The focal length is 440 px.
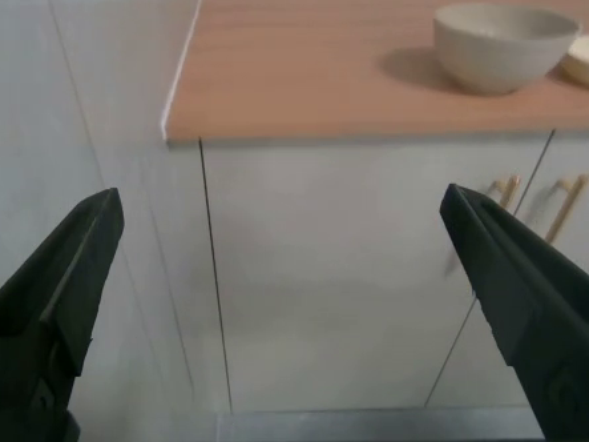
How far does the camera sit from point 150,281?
39.0 cm

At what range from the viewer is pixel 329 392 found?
2.883ft

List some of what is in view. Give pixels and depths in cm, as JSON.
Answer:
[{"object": "bowl", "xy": [503, 45], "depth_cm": 45.1}]

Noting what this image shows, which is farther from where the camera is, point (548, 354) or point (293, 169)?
point (293, 169)

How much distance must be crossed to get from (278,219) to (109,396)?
0.306 metres

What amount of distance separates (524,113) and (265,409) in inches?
29.00

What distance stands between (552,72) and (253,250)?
0.440 metres

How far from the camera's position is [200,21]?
2.327ft

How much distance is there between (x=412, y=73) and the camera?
1.871ft

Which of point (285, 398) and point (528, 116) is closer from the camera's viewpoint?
point (528, 116)

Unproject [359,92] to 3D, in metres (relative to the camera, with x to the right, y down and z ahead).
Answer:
(0.075, -0.151, 0.515)

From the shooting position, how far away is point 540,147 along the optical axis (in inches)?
20.46

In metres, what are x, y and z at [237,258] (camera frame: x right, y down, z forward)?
(-0.080, 0.052, 0.593)

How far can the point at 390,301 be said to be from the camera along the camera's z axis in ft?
2.258

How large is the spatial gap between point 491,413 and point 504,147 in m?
0.752

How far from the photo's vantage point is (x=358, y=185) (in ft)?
1.726

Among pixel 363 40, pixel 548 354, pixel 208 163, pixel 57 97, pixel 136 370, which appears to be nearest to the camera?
pixel 548 354

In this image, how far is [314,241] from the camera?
0.585 metres
